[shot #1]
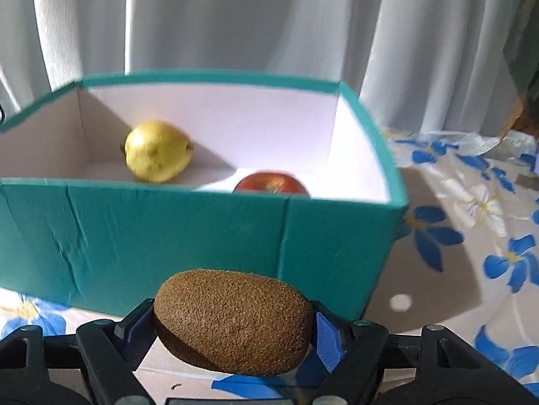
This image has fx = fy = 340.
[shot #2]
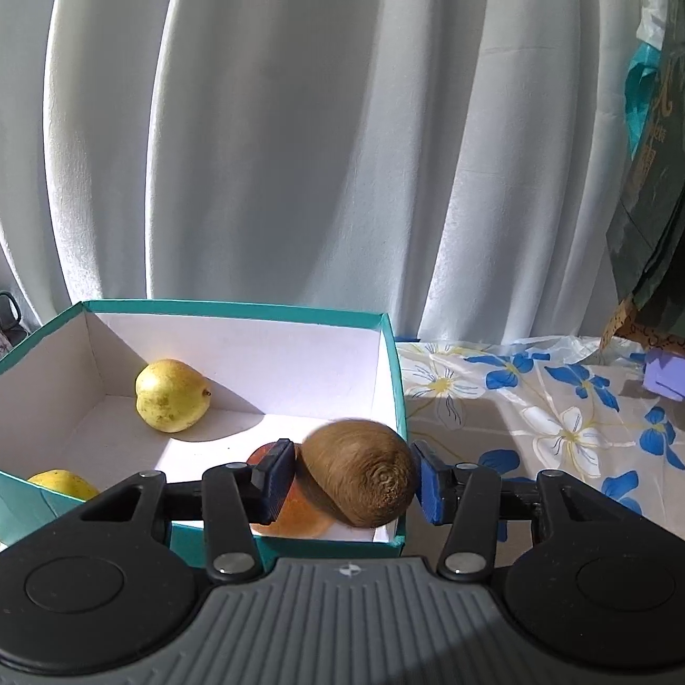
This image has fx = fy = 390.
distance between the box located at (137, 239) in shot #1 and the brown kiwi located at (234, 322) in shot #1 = 7 cm
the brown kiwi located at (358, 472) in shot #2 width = 4 cm
